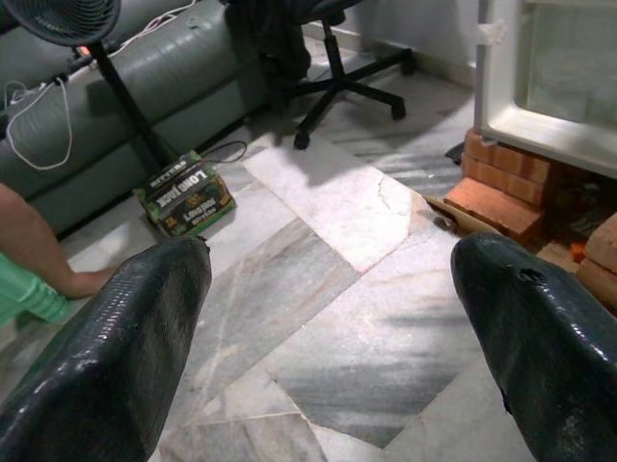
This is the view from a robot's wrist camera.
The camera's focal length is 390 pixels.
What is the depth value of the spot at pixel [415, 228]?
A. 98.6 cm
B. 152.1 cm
A
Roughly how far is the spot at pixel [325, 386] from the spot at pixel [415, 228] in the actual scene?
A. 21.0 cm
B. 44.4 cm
B
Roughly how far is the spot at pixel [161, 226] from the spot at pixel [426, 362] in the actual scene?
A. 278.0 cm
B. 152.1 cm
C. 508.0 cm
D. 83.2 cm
D
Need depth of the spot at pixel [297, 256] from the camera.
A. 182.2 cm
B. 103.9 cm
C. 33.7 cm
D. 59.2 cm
B
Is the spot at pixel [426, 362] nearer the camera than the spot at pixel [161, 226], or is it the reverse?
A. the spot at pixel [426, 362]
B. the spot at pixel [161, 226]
A
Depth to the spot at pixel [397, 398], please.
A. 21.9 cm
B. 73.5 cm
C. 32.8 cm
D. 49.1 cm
B
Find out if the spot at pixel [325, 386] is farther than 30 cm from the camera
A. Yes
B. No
A
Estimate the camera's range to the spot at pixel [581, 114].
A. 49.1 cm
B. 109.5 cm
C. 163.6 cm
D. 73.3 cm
D
